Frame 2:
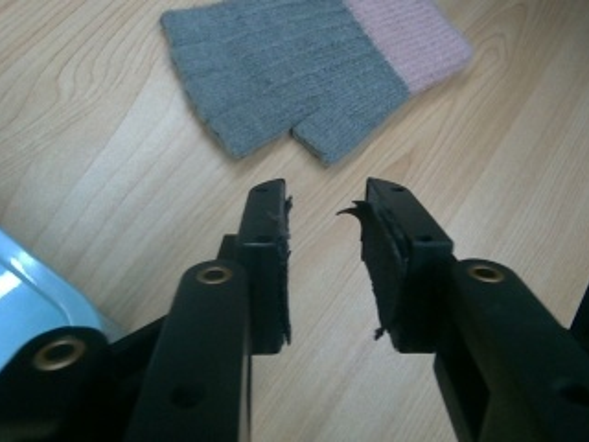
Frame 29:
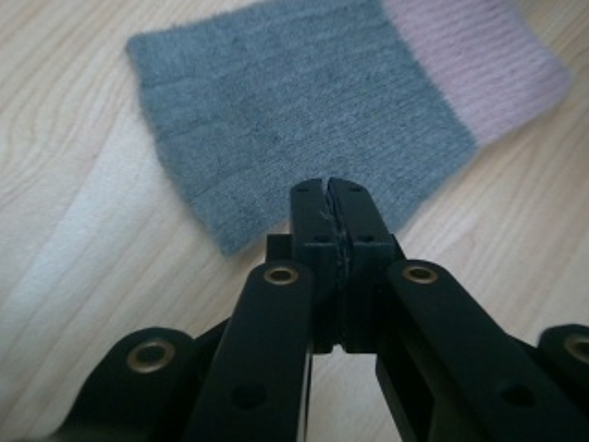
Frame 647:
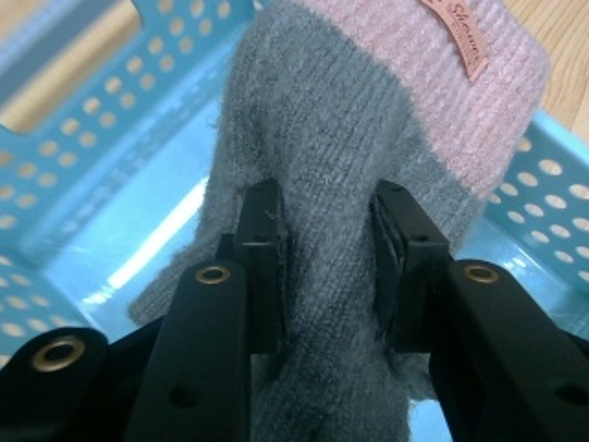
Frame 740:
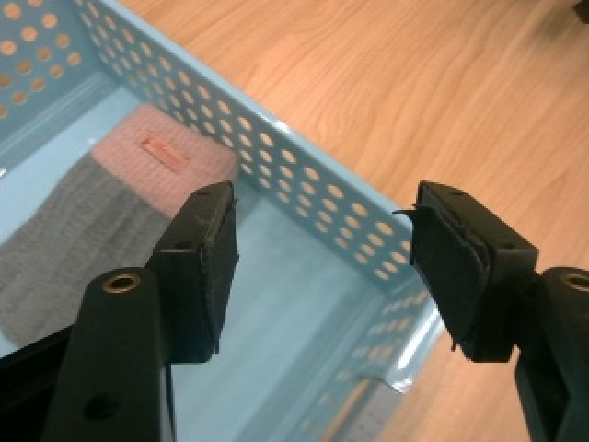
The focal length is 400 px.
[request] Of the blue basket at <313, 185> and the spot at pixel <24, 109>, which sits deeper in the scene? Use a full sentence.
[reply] Between the blue basket at <313, 185> and the spot at pixel <24, 109>, the more distant from the lens is the spot at pixel <24, 109>.
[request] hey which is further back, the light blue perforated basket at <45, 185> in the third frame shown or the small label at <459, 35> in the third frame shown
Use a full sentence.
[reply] Comparing the small label at <459, 35> in the third frame shown and the light blue perforated basket at <45, 185> in the third frame shown, the more distant object is the light blue perforated basket.
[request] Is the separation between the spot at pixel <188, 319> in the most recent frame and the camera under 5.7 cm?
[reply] no
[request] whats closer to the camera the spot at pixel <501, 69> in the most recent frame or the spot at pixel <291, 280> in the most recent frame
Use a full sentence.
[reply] The spot at pixel <501, 69> in the most recent frame and the spot at pixel <291, 280> in the most recent frame differ in depth, and the closer of them is the spot at pixel <291, 280> in the most recent frame.
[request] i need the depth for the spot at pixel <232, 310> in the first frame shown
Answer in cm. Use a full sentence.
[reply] Relative to the camera, the spot at pixel <232, 310> in the first frame shown sits at a depth of 6.9 cm.
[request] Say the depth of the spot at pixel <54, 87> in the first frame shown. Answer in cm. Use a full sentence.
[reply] The scene depth at the spot at pixel <54, 87> in the first frame shown is 19.5 cm.
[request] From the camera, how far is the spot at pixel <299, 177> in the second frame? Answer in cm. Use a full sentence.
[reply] The spot at pixel <299, 177> in the second frame lies at roughly 14.7 cm from the camera.
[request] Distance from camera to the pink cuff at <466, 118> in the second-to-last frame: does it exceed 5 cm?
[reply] yes
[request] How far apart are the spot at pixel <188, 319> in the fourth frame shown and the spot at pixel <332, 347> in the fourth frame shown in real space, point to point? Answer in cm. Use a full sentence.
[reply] The 3D distance between the spot at pixel <188, 319> in the fourth frame shown and the spot at pixel <332, 347> in the fourth frame shown comes to 17.4 cm.
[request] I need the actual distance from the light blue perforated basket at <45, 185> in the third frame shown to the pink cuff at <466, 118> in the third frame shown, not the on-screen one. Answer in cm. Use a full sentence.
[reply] The vector from the light blue perforated basket at <45, 185> in the third frame shown to the pink cuff at <466, 118> in the third frame shown has a length of 21.2 cm.
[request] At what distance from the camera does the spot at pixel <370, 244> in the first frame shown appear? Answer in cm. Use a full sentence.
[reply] In camera coordinates, the spot at pixel <370, 244> in the first frame shown has a depth of 10.4 cm.
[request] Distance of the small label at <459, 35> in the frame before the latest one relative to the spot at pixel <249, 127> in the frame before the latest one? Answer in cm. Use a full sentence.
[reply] A string stretched from the spot at pixel <249, 127> in the frame before the latest one to the small label at <459, 35> in the frame before the latest one would measure 6.2 cm.
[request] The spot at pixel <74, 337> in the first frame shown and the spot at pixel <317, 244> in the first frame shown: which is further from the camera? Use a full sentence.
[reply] Of the spot at pixel <74, 337> in the first frame shown and the spot at pixel <317, 244> in the first frame shown, the one sitting further away is the spot at pixel <317, 244> in the first frame shown.
